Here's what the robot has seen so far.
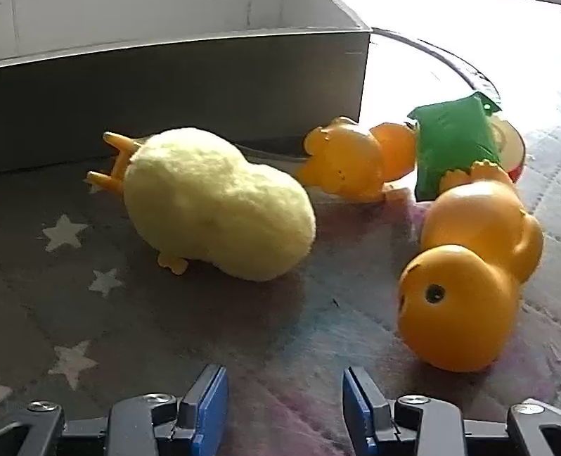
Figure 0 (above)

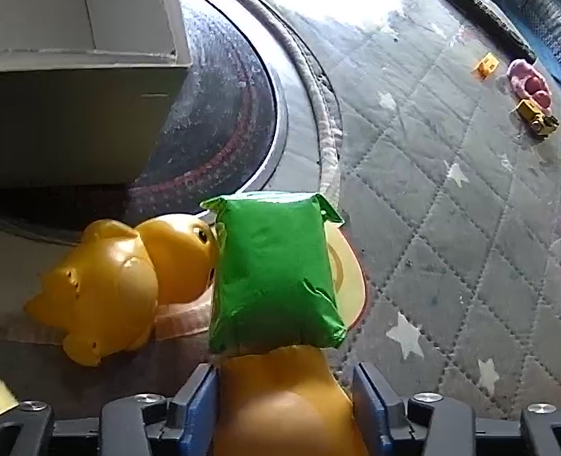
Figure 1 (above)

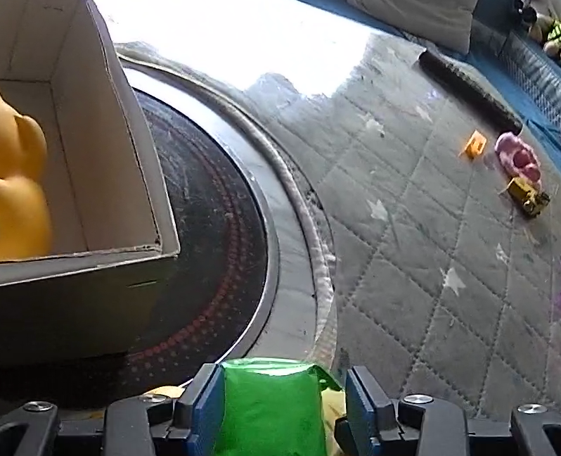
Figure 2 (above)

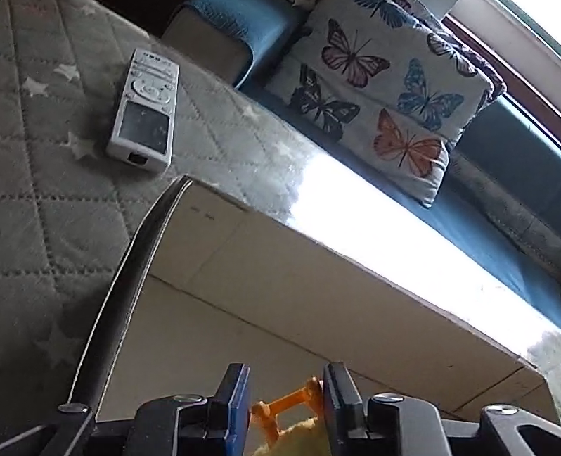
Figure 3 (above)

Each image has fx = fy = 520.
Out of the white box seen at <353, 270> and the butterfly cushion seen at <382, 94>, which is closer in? the white box
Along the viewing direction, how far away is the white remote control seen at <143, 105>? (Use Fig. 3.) ~37cm
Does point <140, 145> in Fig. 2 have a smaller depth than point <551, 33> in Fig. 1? yes
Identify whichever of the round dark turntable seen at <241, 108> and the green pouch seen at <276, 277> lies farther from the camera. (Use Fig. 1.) the round dark turntable
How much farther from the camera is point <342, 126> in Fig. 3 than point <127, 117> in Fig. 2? 126cm
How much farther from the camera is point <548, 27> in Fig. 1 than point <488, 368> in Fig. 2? 164cm
